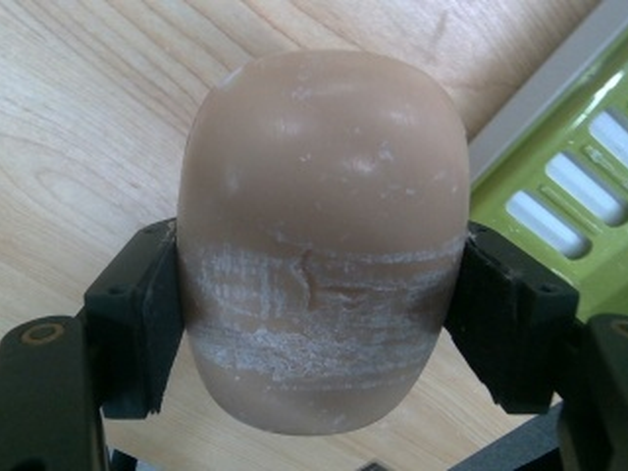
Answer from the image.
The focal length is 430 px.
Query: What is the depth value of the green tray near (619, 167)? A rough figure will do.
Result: 15 cm
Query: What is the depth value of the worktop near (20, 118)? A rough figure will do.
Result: 14 cm
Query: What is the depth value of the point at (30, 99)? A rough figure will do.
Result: 14 cm
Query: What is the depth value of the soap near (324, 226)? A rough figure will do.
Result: 7 cm
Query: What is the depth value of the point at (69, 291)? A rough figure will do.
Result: 18 cm
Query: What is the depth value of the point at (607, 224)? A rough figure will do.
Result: 16 cm
